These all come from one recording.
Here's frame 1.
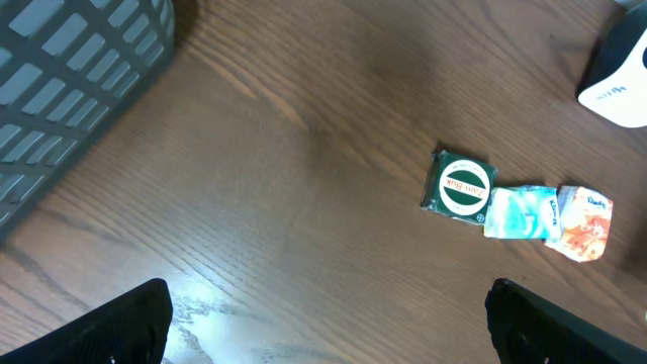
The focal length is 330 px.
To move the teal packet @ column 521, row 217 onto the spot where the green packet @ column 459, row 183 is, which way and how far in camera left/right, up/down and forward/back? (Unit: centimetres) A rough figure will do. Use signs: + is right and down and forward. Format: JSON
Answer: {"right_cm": -7, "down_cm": -4, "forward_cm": 0}
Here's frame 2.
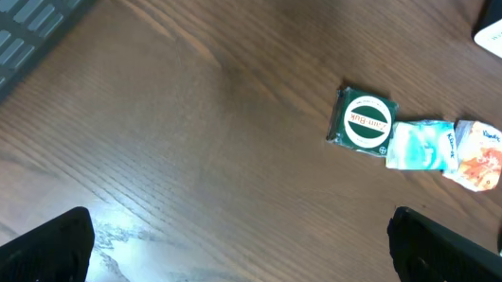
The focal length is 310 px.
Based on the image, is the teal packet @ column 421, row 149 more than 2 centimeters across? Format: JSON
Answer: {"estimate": true}
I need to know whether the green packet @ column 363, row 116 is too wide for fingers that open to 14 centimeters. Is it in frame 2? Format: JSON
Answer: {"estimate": false}
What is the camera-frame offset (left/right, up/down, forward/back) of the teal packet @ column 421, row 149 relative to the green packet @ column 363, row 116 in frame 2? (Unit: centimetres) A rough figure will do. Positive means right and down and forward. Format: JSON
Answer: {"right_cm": 7, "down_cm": 4, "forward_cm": 0}
